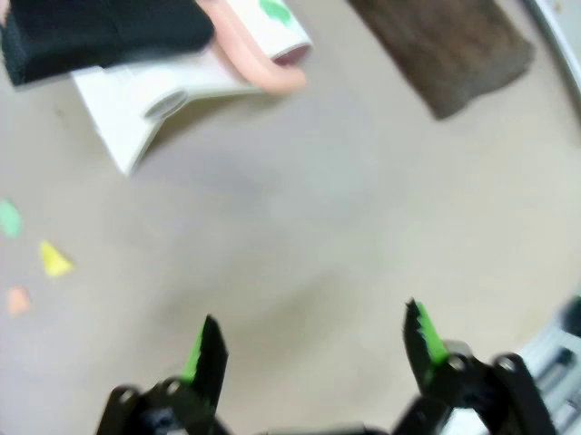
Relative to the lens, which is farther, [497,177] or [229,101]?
[497,177]

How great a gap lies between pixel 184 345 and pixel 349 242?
14.8cm

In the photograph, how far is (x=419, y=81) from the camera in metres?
0.226

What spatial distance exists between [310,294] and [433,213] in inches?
4.64

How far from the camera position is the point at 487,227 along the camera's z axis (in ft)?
0.856

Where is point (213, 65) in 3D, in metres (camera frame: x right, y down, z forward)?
(-0.041, -0.082, 0.142)

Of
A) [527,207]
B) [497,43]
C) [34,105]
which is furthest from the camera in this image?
[527,207]

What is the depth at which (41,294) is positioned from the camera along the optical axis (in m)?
0.204

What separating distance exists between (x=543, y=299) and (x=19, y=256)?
20.14 inches

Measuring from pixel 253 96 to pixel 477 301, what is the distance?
0.856ft

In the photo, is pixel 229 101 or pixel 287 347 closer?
pixel 229 101

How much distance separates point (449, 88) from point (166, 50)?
210mm

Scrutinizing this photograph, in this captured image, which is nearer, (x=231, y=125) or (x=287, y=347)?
(x=231, y=125)

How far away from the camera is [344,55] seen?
0.223 meters

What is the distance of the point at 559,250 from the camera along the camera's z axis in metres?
0.285

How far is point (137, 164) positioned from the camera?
0.208 meters

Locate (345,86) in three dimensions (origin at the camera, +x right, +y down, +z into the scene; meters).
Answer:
(0.036, -0.111, 0.226)

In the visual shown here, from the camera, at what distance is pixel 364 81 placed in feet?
0.746

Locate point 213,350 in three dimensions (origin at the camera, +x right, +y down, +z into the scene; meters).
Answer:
(-0.033, 0.046, 0.121)

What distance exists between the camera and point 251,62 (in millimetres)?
146

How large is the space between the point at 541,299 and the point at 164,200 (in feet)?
1.258

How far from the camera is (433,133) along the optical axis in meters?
0.241

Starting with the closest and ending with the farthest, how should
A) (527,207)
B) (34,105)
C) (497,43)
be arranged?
(34,105)
(497,43)
(527,207)
